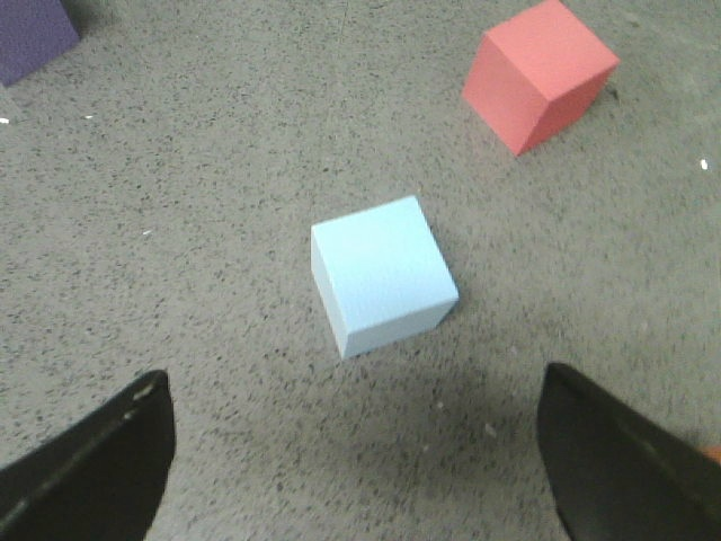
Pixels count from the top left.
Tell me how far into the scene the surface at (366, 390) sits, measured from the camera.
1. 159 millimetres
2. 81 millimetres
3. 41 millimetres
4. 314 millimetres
4.
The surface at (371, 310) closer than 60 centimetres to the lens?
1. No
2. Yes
2.
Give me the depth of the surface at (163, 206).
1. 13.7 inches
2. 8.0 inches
1.
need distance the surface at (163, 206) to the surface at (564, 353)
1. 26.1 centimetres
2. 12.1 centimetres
1.
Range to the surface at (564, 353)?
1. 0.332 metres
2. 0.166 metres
1.
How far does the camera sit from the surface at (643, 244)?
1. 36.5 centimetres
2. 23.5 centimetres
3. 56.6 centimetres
1.
